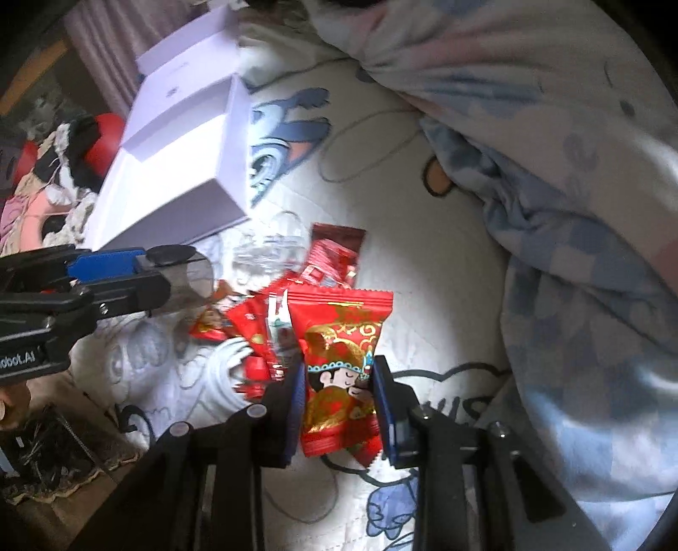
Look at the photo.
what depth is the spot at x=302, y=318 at 114 millimeters
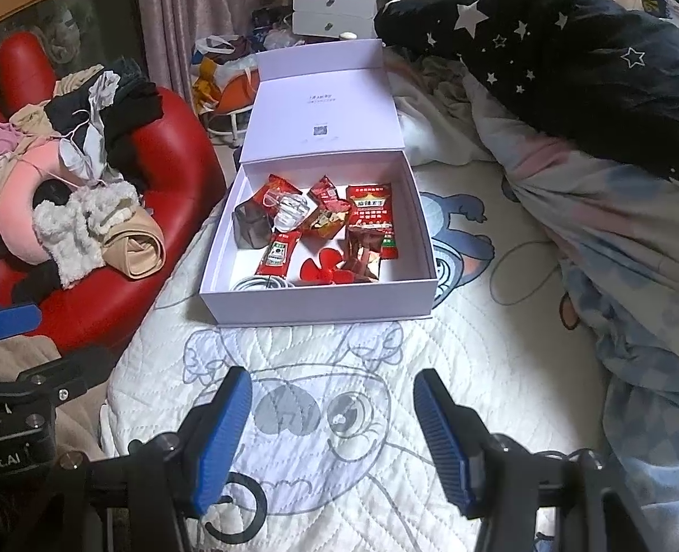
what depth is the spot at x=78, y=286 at 517 millimeters
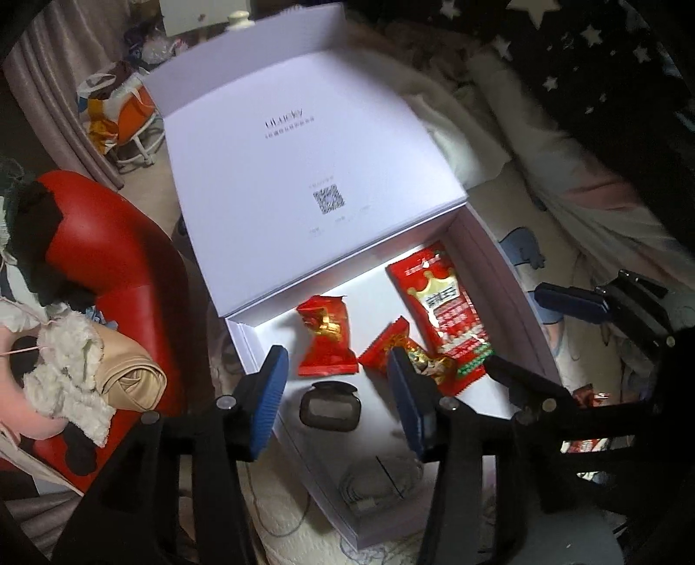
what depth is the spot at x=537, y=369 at 186 millimeters
